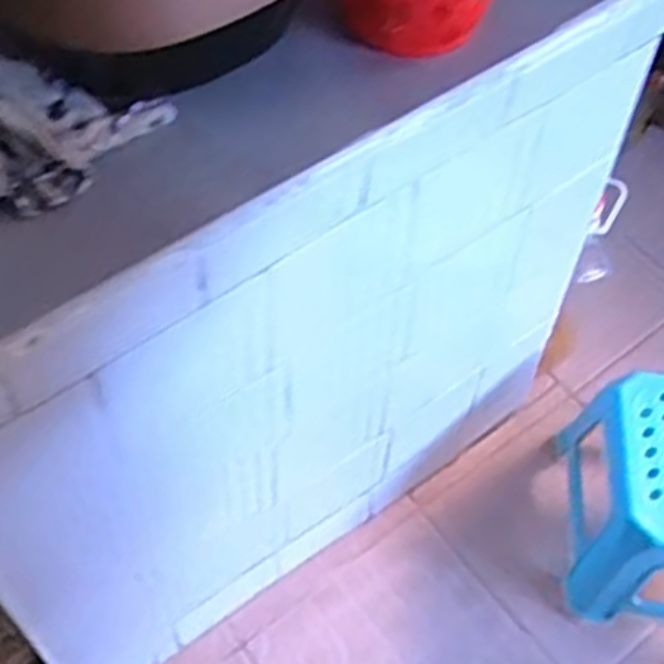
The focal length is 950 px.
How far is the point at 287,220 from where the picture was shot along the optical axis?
2.267 feet

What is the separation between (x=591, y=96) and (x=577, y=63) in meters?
0.063

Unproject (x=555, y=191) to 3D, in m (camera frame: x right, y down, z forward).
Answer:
(0.220, -0.140, 0.940)

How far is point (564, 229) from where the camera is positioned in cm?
102.9

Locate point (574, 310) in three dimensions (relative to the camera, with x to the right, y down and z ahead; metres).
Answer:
(0.401, -0.039, 1.597)

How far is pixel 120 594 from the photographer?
3.234 ft

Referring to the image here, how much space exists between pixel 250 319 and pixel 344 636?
595mm

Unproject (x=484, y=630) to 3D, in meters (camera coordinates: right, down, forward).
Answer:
(0.188, 0.366, 1.237)

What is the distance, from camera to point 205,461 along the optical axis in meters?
0.920

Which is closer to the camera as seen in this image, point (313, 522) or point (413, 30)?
point (413, 30)

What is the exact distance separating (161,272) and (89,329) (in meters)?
0.061

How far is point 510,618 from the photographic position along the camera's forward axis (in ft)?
4.095

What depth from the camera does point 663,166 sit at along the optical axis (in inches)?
62.80

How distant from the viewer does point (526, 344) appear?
1208 mm

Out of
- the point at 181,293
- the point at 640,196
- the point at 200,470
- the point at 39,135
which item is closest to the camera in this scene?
the point at 39,135

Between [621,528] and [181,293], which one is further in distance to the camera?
[621,528]

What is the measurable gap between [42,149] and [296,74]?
212 mm

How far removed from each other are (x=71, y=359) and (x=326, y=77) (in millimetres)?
296

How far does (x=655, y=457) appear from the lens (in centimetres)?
114.4

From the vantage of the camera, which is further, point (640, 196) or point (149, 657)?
point (640, 196)

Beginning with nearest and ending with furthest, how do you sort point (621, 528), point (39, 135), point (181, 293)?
point (39, 135), point (181, 293), point (621, 528)

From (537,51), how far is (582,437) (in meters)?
0.668

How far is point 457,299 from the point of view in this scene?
1022 millimetres
